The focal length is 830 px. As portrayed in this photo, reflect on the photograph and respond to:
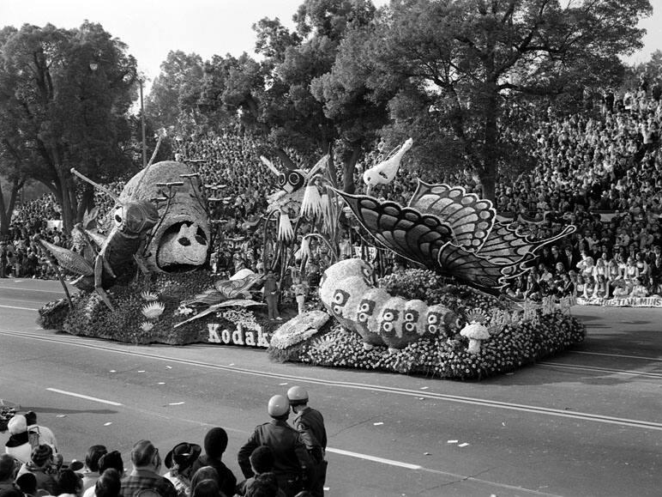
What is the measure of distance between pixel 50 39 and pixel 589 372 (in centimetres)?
3417

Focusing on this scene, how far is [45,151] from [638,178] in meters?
29.0

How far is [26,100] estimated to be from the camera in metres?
41.2

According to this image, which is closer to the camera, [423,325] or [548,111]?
[423,325]

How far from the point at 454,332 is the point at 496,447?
4.66m

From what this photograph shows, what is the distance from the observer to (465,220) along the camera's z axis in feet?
54.3

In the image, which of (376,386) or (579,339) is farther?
(579,339)

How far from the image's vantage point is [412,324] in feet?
49.7

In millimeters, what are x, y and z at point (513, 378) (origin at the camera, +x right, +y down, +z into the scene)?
(3180, 2260, 14425)

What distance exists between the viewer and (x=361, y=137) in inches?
1271

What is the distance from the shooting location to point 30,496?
6658 mm

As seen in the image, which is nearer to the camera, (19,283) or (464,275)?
(464,275)

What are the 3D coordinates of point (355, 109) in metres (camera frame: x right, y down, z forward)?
(0.93, -5.29, 31.47)

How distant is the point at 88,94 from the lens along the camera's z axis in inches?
1612

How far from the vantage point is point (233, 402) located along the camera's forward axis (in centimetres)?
1369

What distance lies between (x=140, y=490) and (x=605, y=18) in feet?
71.4

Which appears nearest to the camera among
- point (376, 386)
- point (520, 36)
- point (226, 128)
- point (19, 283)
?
point (376, 386)

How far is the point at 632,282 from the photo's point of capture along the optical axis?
2323cm

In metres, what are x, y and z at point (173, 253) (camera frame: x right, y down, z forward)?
(-4.02, 0.13, 21.12)

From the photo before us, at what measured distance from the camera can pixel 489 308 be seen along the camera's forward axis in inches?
626

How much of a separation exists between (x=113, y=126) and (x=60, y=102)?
2.74 m

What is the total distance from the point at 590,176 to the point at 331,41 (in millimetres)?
11627

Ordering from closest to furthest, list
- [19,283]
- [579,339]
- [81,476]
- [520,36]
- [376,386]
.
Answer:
[81,476] < [376,386] < [579,339] < [520,36] < [19,283]
